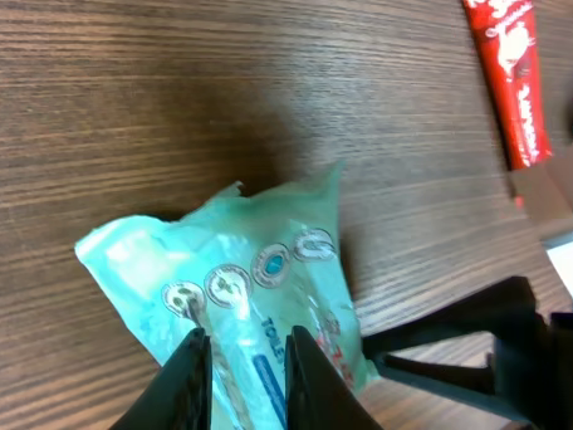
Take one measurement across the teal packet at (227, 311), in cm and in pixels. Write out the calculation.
Physical size ≈ 7.5 cm
Edges: (130, 330), (347, 289)
Size in pixels = √((347 - 130)² + (330 - 289)²) = 221 px
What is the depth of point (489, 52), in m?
0.192
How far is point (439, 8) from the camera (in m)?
0.175
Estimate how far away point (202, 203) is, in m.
0.143
